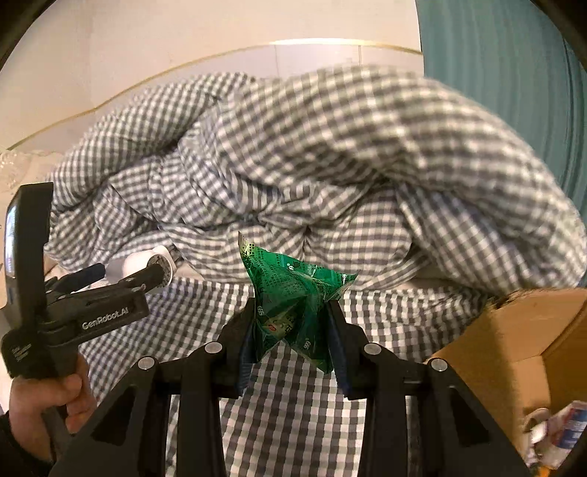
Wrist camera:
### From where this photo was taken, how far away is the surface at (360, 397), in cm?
The camera is 5.9 cm from the surface at (360, 397).

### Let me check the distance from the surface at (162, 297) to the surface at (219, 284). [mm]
Approximately 121 mm.

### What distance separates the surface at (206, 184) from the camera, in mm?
329 mm.

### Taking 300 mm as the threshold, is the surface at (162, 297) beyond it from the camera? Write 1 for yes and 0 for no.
1

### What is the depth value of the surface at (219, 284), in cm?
Maybe 39.1 cm.

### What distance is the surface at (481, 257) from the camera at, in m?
It's roughly 0.200 m from the lens.

